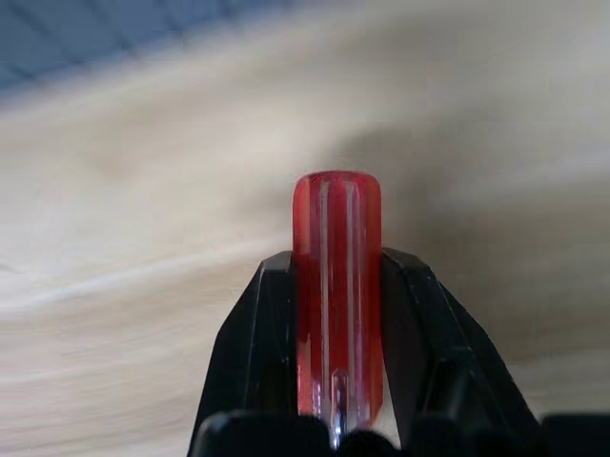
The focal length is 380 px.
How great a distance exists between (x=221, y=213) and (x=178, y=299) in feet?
0.126

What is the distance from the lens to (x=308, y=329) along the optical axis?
0.305 ft

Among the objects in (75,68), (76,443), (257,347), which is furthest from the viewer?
(75,68)

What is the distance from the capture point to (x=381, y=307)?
9.4 cm

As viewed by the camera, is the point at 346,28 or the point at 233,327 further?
the point at 346,28

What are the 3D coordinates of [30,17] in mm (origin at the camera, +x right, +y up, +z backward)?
(-111, 88, -147)

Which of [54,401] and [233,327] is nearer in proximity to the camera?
[233,327]

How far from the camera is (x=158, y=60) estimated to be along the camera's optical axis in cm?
17.6

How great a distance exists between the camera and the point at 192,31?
165mm

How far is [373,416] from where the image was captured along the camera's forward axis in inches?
3.69

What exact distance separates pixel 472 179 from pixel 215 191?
0.099m

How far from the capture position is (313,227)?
9.5 centimetres

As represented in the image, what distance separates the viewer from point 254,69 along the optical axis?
0.540 feet

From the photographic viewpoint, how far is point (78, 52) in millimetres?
166

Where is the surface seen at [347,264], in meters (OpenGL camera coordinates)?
(0.011, -0.008, -0.093)

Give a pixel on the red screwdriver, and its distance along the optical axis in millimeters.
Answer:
(337, 287), 92 millimeters
